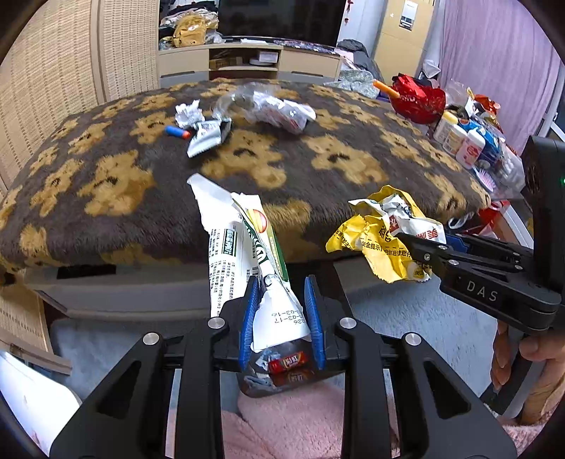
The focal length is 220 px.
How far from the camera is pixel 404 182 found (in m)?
0.282

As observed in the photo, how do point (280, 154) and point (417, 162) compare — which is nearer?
point (280, 154)

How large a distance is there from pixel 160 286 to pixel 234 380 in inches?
11.42

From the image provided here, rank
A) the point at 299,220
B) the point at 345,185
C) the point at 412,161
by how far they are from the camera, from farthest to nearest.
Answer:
the point at 412,161 > the point at 345,185 > the point at 299,220

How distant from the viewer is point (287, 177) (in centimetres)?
24.6

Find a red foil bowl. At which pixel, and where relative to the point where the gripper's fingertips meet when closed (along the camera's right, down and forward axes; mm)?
(418, 97), offset (413, -428, 345)

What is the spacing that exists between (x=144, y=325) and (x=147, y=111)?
20.18 inches

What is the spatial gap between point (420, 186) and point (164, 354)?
354mm

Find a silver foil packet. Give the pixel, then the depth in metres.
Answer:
(207,136), 0.227 metres

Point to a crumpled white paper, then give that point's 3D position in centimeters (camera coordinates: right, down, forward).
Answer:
(189, 113), at (-14.3, -17.4, 27.7)

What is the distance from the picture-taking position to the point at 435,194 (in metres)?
0.277

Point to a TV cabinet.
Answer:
(247, 60)

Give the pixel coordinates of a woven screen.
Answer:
(53, 78)

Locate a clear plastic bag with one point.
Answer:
(272, 106)

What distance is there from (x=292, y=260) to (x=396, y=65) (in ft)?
6.970

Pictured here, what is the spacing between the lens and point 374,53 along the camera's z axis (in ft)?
4.649

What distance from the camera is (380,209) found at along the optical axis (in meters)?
0.159

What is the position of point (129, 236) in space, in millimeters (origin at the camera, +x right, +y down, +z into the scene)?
(-152, 9, 177)

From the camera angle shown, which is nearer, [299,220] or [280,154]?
[299,220]

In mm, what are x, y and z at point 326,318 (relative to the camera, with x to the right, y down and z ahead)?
(17, 37, 81)

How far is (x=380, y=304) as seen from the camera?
0.580 metres

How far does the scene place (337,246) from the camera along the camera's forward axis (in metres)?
0.170

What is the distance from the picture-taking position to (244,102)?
0.894ft
